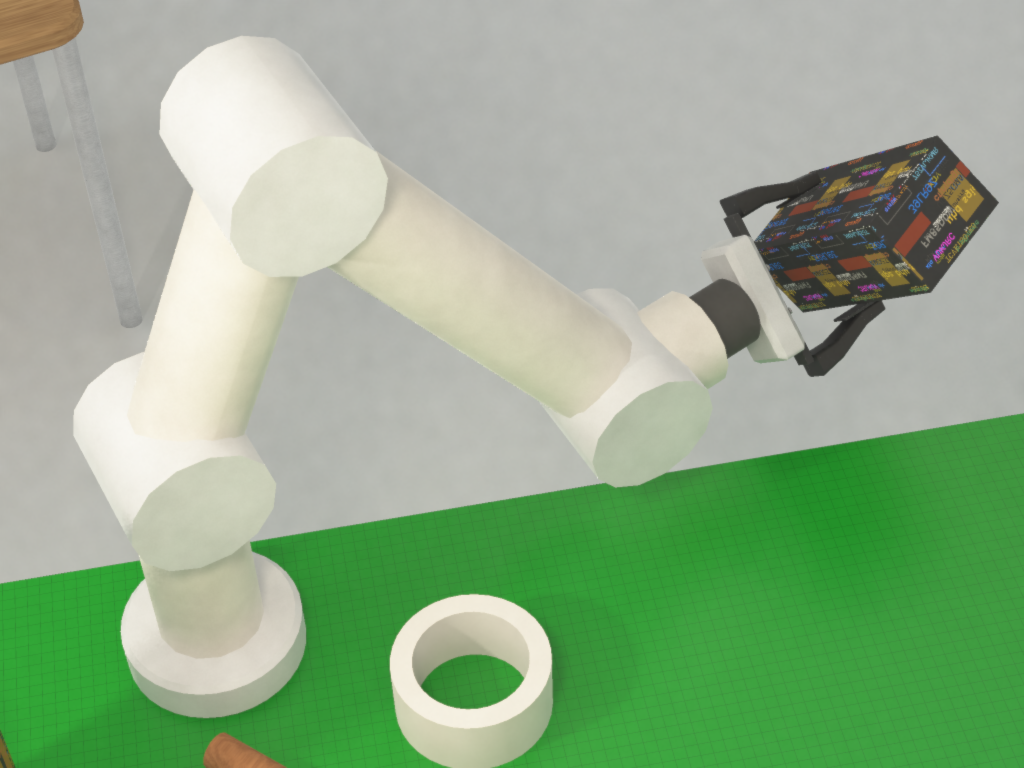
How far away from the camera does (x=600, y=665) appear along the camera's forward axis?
129.7 cm

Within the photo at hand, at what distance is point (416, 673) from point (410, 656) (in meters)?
0.03

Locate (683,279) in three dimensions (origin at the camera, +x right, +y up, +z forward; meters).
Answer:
(0.215, 0.131, 2.429)

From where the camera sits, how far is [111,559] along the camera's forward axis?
2150 mm

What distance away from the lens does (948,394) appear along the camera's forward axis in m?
2.28

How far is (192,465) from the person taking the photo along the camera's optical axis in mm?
1114

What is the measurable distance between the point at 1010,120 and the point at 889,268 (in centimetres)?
140.5

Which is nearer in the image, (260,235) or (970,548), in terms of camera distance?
(260,235)

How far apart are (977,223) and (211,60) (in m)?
0.55

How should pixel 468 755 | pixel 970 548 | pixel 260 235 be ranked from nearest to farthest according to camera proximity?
pixel 260 235, pixel 468 755, pixel 970 548

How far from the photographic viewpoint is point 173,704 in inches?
49.95

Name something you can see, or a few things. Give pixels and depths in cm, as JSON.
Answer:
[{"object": "box", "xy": [876, 227], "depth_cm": 128.4}]

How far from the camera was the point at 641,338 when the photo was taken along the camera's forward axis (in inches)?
50.12

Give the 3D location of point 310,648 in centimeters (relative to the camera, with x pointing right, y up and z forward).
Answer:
(-13.7, -17.9, 131.4)

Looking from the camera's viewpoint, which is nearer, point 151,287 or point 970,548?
point 970,548

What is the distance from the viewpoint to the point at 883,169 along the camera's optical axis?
133.9 cm

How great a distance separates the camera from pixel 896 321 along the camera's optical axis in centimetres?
236.7

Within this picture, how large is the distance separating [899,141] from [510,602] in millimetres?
1497
